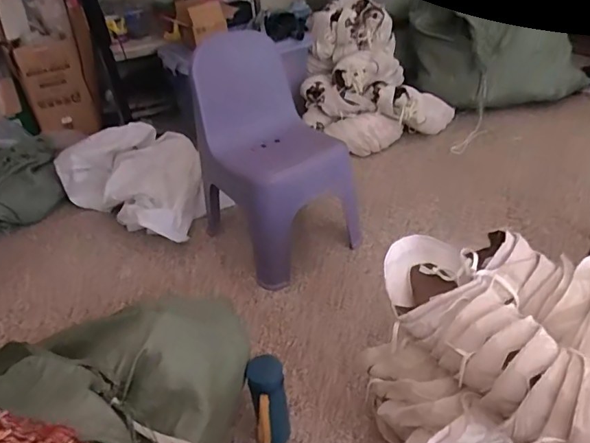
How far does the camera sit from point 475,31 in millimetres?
1754

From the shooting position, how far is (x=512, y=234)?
827mm

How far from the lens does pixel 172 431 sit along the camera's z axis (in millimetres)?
687

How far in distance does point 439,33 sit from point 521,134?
0.513 meters

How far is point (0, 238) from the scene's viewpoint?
137.5cm

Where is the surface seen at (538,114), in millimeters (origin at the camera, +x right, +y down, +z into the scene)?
(1012, -445, 1946)

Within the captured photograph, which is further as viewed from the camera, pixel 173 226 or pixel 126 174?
pixel 126 174

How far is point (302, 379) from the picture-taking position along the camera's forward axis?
3.347 ft

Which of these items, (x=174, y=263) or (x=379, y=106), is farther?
(x=379, y=106)

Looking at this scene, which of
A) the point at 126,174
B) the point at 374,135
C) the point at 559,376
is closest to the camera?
the point at 559,376

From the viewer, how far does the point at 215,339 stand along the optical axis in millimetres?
753

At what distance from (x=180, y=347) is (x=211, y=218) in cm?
69.7

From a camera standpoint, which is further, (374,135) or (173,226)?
(374,135)

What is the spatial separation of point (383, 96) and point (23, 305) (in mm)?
1356

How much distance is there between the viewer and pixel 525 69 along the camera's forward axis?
185.5cm

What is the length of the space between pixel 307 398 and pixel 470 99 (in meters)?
1.400

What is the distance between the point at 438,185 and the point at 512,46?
68.6cm

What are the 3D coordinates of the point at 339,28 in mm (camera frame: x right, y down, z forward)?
(168, -721, 1752)

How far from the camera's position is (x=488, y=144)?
1766 mm

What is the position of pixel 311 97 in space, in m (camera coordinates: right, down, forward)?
(0.062, -0.475, 1.801)

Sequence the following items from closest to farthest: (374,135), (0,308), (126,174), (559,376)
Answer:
(559,376), (0,308), (126,174), (374,135)

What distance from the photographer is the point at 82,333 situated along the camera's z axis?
0.808 m
